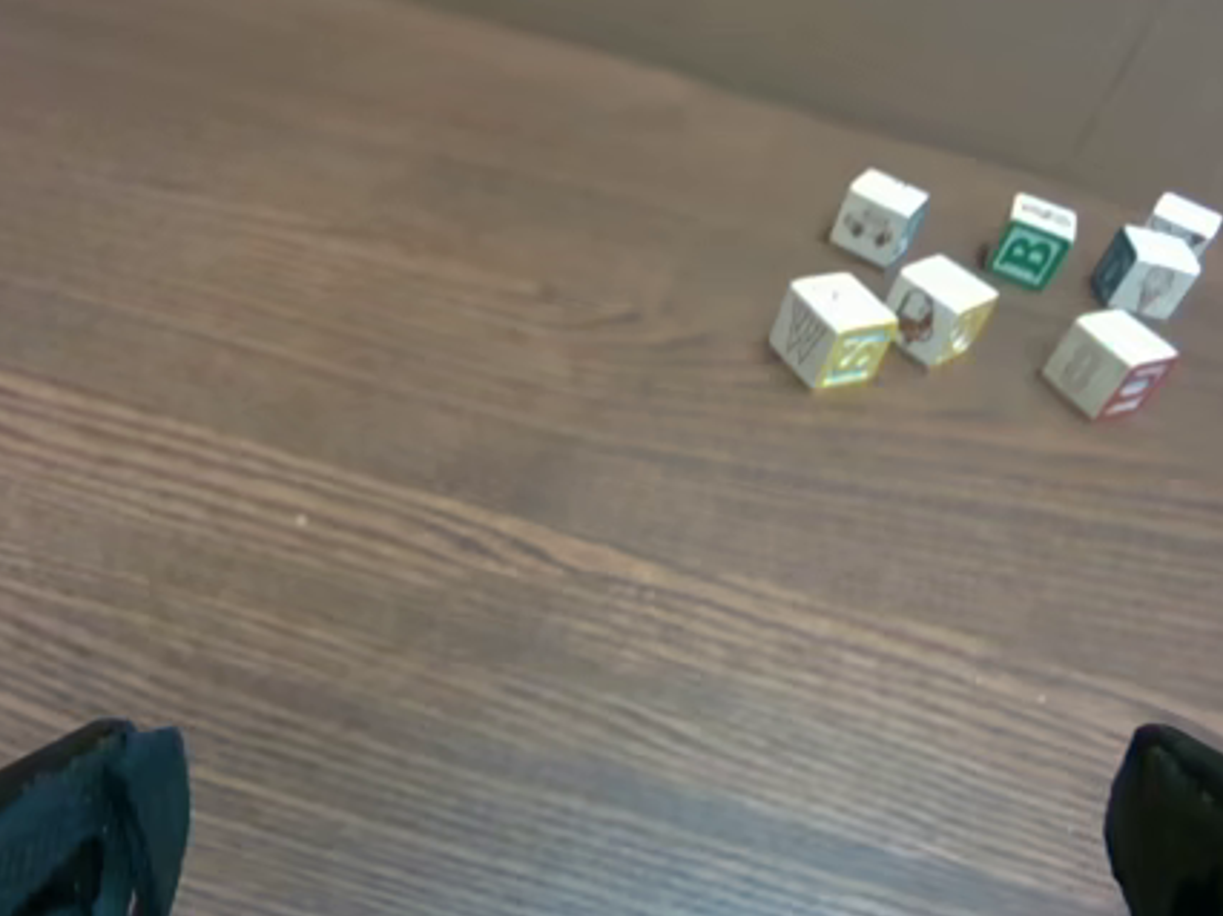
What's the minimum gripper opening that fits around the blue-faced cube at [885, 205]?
about 33 millimetres
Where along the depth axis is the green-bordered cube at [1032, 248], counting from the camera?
about 430 millimetres
